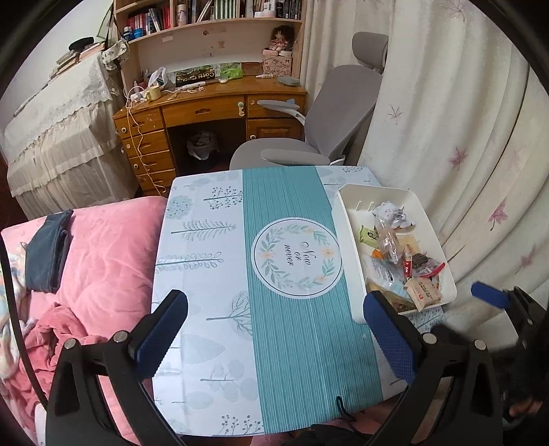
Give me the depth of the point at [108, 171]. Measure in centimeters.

103.7 cm

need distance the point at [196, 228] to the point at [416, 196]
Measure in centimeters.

57.7 cm

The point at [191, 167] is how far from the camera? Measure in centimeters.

154.1 cm

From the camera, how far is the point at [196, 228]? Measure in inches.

19.1 in

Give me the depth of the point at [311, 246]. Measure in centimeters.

47.1 cm

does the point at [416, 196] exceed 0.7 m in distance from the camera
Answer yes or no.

No

